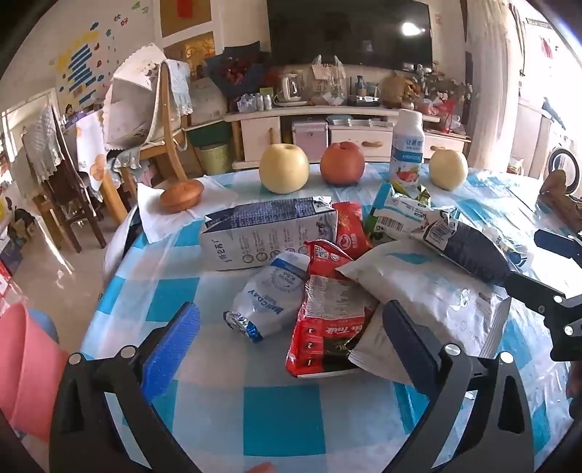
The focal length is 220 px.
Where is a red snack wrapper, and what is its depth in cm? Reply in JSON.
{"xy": [336, 306], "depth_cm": 15.2}
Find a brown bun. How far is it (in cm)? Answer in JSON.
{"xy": [182, 196], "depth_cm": 33.8}
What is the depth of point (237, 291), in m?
0.212
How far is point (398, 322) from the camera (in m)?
0.090
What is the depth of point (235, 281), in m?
0.223
